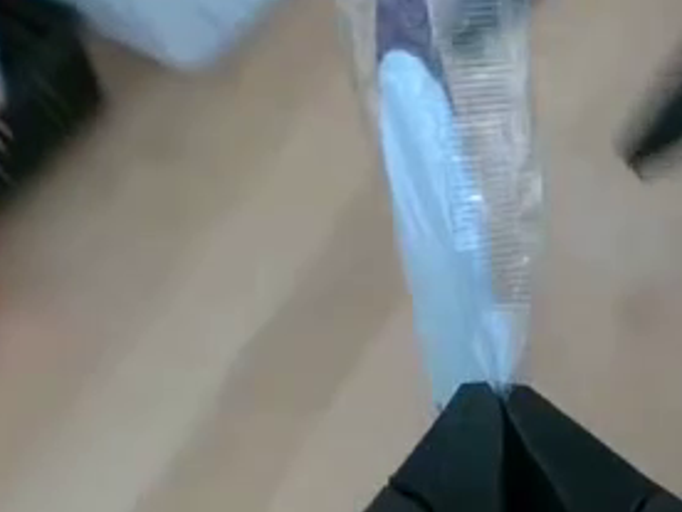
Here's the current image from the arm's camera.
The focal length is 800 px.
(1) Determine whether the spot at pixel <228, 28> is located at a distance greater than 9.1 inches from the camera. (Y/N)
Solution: Y
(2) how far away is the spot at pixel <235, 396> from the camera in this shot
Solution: 12.6 inches
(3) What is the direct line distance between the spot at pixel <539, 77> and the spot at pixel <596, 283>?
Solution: 4.3 inches
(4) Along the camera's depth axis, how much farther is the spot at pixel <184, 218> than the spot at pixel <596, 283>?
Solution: 2.6 inches
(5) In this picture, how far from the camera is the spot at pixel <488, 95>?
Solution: 4.5 inches
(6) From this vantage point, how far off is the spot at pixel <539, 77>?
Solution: 14.4 inches
